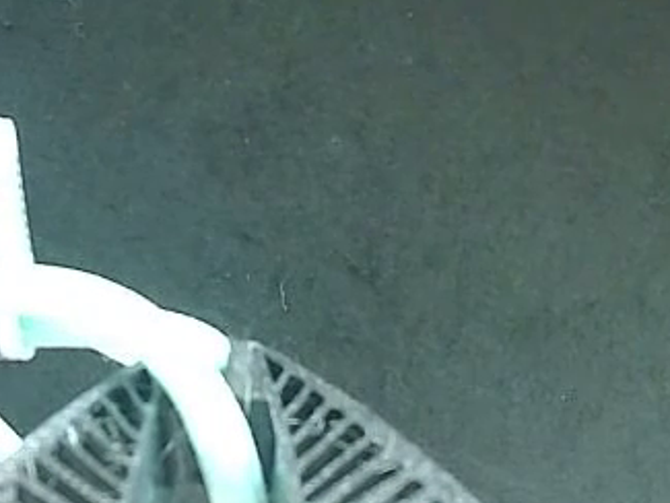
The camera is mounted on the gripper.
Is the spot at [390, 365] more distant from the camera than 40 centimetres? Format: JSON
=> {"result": false}
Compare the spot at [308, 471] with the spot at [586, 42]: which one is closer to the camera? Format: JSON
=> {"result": "spot at [308, 471]"}
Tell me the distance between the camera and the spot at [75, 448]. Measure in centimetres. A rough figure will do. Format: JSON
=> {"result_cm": 11}
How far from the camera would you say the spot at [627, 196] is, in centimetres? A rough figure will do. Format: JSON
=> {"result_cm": 33}
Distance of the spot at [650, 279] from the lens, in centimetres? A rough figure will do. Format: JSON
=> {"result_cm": 33}
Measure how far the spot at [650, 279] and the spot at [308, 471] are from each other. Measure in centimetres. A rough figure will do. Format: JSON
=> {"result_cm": 25}
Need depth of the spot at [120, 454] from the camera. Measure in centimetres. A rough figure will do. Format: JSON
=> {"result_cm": 11}
